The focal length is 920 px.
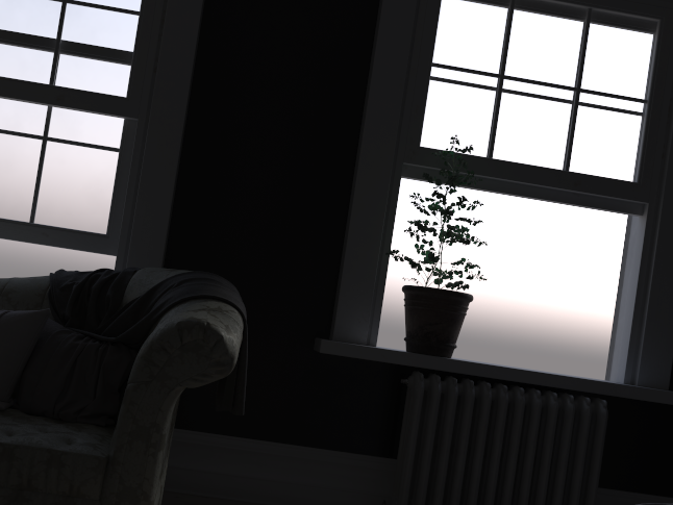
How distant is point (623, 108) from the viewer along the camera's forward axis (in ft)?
16.9

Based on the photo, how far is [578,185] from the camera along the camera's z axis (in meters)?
5.06

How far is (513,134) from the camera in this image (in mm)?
5061

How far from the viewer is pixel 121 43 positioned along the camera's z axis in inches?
190

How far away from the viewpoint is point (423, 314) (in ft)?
15.5

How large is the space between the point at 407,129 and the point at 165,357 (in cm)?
226

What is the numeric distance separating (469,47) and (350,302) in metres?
1.52

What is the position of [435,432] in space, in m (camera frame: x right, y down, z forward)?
(0.52, 0.94, 4.80)

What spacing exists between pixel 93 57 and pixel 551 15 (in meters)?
2.47

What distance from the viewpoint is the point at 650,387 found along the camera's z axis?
198 inches

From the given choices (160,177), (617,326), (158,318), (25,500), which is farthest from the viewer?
(617,326)

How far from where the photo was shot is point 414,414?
4601 millimetres

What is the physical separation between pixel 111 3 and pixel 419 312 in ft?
7.44

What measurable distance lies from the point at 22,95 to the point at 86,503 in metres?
2.42

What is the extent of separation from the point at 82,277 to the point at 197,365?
48.9 inches

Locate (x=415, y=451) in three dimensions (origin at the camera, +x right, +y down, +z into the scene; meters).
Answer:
(0.39, 1.00, 4.60)

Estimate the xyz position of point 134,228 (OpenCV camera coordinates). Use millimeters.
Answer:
(-1038, -123, 4722)

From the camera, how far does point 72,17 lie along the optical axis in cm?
480

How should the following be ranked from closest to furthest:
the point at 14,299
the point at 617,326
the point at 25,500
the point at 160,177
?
1. the point at 25,500
2. the point at 14,299
3. the point at 160,177
4. the point at 617,326

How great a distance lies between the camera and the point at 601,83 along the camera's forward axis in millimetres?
5139

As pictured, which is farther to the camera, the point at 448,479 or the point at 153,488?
the point at 448,479

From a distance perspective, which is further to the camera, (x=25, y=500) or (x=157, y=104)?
(x=157, y=104)
